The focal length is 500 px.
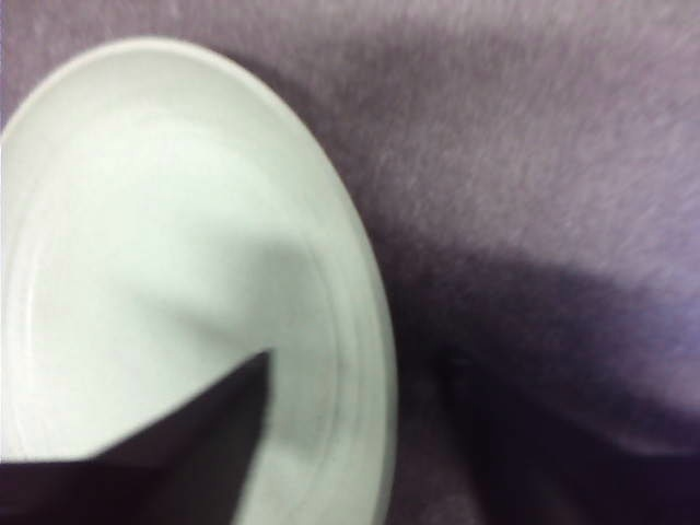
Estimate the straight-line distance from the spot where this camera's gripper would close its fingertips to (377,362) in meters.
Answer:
0.005

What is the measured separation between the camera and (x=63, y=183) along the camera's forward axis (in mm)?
197

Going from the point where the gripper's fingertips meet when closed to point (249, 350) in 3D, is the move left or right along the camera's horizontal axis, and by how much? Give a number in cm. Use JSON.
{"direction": "left", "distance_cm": 3.5}

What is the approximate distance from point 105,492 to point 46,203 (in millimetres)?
178

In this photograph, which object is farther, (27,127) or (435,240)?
(27,127)

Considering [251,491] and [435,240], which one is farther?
[251,491]

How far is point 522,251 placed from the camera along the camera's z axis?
12.8 cm

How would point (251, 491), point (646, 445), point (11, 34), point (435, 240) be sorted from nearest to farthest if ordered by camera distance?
point (646, 445) < point (435, 240) < point (251, 491) < point (11, 34)

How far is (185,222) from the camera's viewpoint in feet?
0.567

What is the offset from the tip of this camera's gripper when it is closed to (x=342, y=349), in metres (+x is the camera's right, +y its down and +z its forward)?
(-0.004, -0.002, 0.009)

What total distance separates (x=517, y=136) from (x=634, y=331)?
0.055 metres

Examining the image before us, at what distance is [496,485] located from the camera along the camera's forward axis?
0.099m

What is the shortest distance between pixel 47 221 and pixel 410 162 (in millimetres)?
156

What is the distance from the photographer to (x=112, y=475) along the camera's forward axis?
63mm

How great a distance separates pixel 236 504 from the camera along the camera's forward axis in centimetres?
10.7

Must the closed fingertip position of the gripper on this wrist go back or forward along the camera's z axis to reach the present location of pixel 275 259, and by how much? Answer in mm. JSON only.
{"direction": "forward", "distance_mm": 21}

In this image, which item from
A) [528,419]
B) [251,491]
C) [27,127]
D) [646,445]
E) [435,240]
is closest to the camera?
[528,419]

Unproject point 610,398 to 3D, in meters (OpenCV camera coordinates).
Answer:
(0.060, 0.032, 0.119)

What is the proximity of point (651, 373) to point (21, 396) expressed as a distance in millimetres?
229

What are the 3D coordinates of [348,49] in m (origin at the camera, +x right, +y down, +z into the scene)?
(-0.003, -0.064, 0.149)

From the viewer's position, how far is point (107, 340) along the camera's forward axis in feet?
0.635

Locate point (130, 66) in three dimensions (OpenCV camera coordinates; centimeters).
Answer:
(-7.4, -6.4, 16.2)

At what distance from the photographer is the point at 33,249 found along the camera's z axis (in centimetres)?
20.8

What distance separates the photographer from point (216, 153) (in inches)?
6.36

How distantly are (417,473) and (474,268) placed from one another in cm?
6.1

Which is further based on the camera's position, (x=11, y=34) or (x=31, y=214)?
(x=11, y=34)

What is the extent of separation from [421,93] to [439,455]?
0.102m
